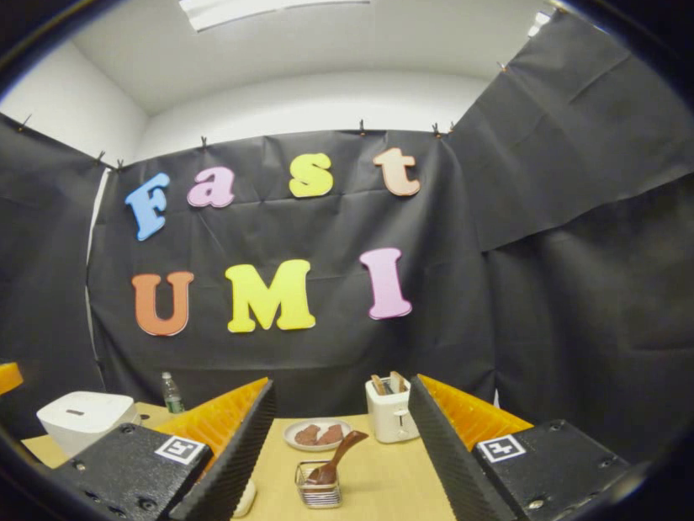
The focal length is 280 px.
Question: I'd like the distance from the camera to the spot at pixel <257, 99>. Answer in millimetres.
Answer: 1889mm

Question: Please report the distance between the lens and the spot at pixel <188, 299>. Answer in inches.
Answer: 39in

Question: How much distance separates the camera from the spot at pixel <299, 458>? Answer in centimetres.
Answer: 51cm

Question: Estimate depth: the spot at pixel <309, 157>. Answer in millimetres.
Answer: 1239mm

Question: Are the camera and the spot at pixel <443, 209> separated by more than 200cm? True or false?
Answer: false

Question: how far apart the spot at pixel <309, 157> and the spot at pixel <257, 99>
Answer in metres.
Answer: 1.36m

